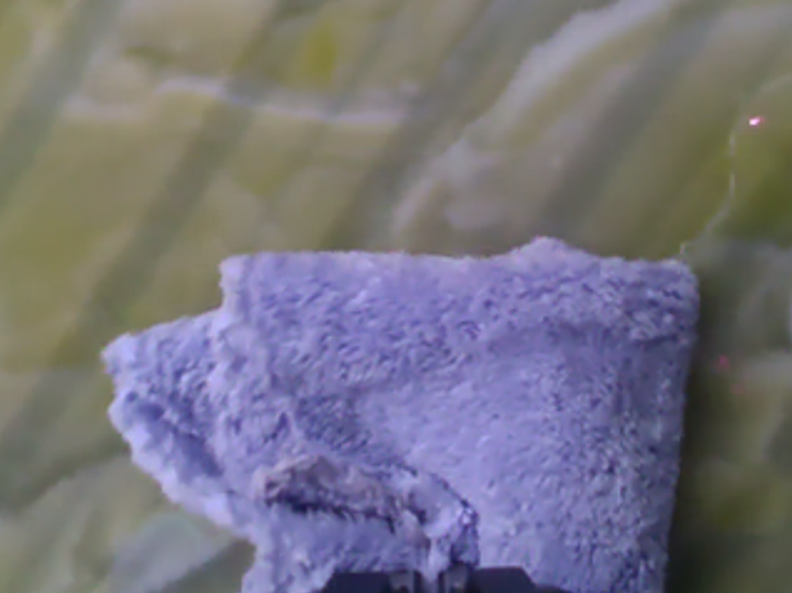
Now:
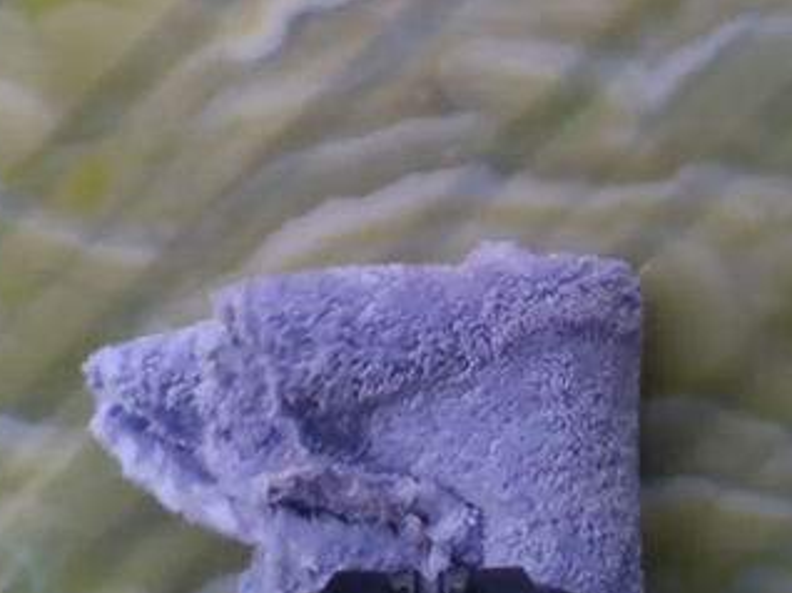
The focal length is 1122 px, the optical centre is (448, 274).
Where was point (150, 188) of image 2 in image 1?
[382, 45]
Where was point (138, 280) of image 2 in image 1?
[387, 144]
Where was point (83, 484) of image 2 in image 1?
hidden
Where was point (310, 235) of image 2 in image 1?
[556, 60]
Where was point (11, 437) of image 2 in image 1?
hidden
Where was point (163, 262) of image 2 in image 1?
[409, 120]
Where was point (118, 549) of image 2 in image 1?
hidden
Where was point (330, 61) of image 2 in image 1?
out of view
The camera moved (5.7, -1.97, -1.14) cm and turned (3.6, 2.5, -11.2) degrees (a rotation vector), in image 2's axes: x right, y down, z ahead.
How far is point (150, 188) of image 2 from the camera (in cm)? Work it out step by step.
Same point in image 1: (382, 45)
Lens distortion: small
Without the rotation = (382, 45) rotated by (-3.6, -2.5, 11.2) degrees = (373, 104)
Disparity in x = 373 - 150 = 223 px
Pixels from centre = 373 - 448 = -75 px
Depth = (focal length × move right - pixels from centre × move ahead) / disparity = (1122 × 5.7 - (-75) × (-1.14)) / 223 = (6395.4 - 85.5) / 223 = 6309.9 / 223 = 28.3 cm
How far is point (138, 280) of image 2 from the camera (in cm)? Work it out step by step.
Same point in image 1: (387, 144)
Lens distortion: small
Without the rotation = (387, 144) rotated by (-3.6, -2.5, 11.2) degrees = (358, 200)
Disparity in x = 358 - 138 = 220 px
Pixels from centre = 358 - 448 = -90 px
Depth = (focal length × move right - pixels from centre × move ahead) / disparity = (1122 × 5.7 - (-90) × (-1.14)) / 220 = (6395.4 - 102.6) / 220 = 6292.8 / 220 = 28.6 cm
